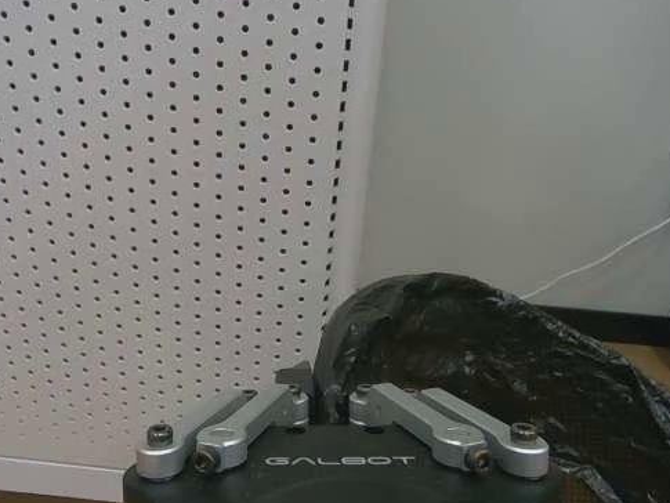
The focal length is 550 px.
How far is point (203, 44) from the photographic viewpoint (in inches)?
14.20

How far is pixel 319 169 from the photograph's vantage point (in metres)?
0.392

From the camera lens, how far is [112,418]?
1.546 ft

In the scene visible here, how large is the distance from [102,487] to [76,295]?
20.2 centimetres

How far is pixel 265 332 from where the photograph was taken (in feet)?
1.443

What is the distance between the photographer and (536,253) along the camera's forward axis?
979 mm

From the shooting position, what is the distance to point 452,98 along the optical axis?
0.885m

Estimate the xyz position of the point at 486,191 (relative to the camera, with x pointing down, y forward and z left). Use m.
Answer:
(-0.102, 0.940, -0.257)

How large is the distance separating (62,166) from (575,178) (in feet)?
2.655

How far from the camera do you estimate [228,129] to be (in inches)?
14.99

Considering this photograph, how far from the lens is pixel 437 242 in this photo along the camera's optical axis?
38.44 inches

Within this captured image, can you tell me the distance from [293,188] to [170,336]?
0.535ft

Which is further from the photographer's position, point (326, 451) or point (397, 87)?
point (397, 87)

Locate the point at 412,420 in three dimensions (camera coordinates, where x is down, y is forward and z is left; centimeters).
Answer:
(5.3, 17.1, -2.4)

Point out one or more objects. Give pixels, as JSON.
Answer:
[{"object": "black liner bag", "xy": [500, 358]}]

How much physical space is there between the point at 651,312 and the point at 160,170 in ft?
3.121

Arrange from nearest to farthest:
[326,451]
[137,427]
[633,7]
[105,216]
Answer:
[326,451]
[105,216]
[137,427]
[633,7]

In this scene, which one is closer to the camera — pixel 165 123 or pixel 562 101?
pixel 165 123
